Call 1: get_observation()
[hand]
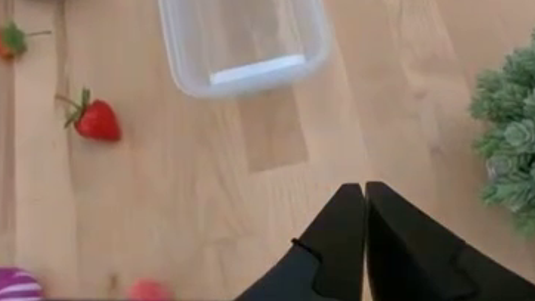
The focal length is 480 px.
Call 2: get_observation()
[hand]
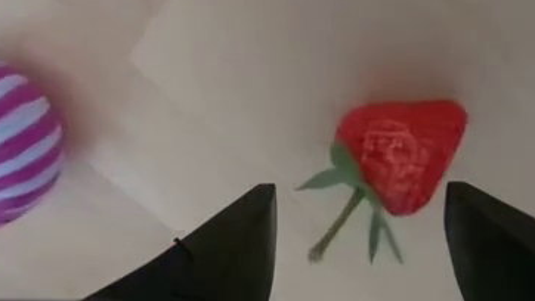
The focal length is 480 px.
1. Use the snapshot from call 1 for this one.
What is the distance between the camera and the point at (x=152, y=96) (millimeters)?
411
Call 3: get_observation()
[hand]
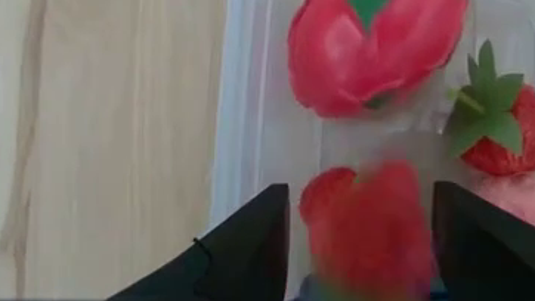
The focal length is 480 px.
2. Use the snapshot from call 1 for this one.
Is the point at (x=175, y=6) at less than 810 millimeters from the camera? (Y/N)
Y.
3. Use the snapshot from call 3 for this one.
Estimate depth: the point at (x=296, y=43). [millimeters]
151
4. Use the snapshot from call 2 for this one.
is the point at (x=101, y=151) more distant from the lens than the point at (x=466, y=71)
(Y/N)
Y.
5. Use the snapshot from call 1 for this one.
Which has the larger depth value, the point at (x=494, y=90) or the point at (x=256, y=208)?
point at (x=256, y=208)
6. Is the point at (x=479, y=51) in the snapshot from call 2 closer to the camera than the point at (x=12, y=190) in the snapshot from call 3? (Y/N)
Y.
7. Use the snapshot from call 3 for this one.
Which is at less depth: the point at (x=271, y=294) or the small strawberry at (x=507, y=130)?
point at (x=271, y=294)
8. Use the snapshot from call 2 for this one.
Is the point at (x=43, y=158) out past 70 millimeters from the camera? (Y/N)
Y.
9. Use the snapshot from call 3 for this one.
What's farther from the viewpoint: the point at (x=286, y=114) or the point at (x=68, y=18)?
point at (x=68, y=18)
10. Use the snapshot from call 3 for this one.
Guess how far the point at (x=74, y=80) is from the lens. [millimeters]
217
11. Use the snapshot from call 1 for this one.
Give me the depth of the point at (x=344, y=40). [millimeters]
404
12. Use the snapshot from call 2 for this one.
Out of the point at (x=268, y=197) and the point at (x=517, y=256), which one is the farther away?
point at (x=268, y=197)
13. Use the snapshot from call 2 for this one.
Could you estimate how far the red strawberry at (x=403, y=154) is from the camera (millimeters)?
113
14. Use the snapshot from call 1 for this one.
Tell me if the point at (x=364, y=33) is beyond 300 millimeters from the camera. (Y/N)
Y.
